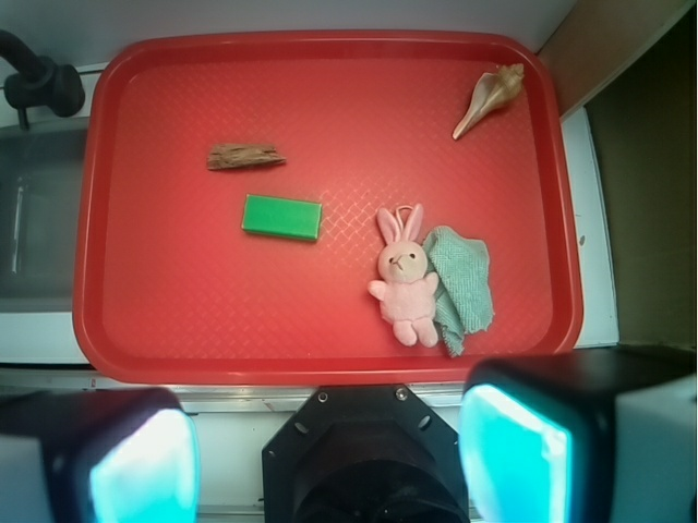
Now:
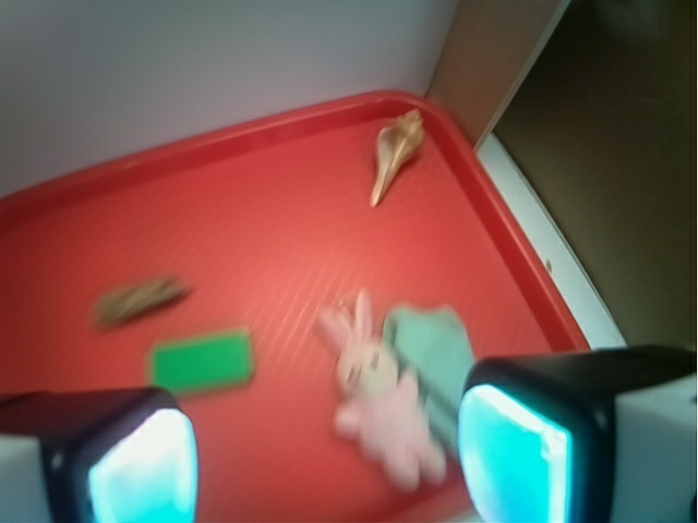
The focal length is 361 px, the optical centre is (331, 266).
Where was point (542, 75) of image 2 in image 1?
[642, 73]
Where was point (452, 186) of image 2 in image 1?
[527, 144]
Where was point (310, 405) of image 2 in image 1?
[350, 275]
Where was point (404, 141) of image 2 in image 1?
[500, 89]
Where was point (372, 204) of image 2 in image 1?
[453, 137]
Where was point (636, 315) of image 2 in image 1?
[635, 304]
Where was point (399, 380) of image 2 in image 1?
[425, 276]
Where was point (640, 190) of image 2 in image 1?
[680, 200]
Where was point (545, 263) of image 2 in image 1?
[579, 237]
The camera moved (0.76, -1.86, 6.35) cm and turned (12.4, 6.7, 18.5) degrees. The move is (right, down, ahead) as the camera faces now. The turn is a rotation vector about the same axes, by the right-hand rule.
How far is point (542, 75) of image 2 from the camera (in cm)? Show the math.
Same point in image 1: (642, 73)
Lens distortion: too large to triangulate
Estimated depth ≈ 25.8 cm
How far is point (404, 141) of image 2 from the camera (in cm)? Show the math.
Same point in image 1: (500, 89)
Lens distortion: too large to triangulate
Estimated depth ≈ 27.7 cm
